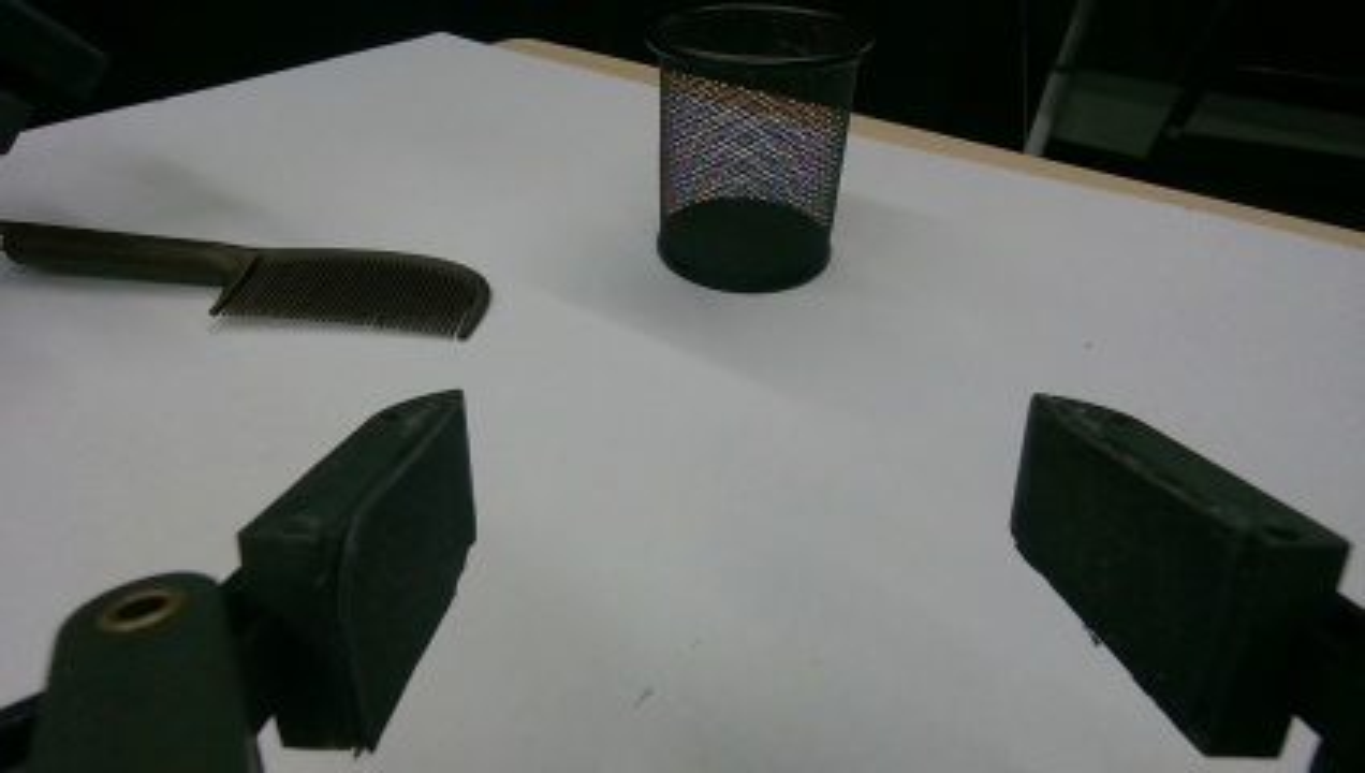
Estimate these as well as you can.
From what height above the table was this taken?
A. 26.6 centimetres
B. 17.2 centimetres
B

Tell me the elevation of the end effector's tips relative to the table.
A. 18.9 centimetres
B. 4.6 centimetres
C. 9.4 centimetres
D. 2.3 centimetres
C

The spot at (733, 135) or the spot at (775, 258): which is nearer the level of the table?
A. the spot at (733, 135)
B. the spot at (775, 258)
B

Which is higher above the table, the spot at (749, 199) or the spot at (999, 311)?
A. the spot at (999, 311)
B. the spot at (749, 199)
B

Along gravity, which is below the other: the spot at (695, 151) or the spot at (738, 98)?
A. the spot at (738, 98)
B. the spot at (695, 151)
B

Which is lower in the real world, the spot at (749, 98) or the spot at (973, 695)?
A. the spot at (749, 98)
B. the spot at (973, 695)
B

